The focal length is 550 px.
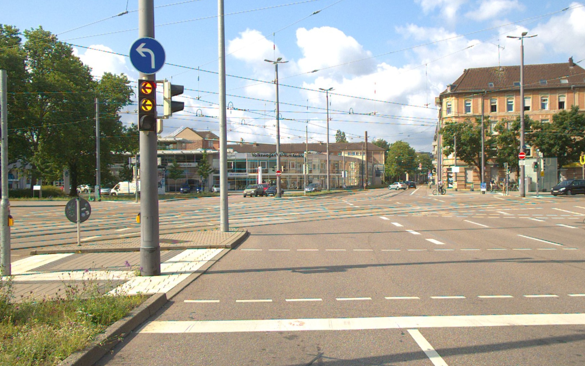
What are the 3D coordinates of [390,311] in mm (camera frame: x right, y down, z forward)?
(1216, 1517, 6868)

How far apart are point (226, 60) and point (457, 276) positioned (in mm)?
10096

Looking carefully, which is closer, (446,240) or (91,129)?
(446,240)

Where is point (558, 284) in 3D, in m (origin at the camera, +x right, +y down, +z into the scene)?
(4.23, 1.55, 8.79)

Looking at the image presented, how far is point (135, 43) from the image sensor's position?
9236mm

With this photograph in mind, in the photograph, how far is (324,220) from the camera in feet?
76.7

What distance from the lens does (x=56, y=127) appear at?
210 feet

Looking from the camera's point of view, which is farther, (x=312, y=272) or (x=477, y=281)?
(x=312, y=272)

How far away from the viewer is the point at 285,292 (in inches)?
320

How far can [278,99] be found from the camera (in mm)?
58322

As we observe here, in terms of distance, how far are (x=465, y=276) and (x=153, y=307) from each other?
18.1 feet

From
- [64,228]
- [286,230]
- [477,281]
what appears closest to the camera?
[477,281]

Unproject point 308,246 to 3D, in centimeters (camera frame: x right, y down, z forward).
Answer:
(41, 155, 1433)

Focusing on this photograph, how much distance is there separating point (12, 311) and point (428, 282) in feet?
19.5

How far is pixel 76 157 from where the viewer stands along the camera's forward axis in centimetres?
7110

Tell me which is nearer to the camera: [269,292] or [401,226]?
[269,292]

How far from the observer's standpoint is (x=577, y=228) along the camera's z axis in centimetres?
2022

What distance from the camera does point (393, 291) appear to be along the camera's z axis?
814 cm

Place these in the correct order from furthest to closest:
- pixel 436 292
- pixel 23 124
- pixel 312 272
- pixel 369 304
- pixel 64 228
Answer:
1. pixel 23 124
2. pixel 64 228
3. pixel 312 272
4. pixel 436 292
5. pixel 369 304

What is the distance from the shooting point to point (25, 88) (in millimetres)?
61283

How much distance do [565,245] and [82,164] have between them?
6801 cm

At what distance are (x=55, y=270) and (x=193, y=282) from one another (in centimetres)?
328

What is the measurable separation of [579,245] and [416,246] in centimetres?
445
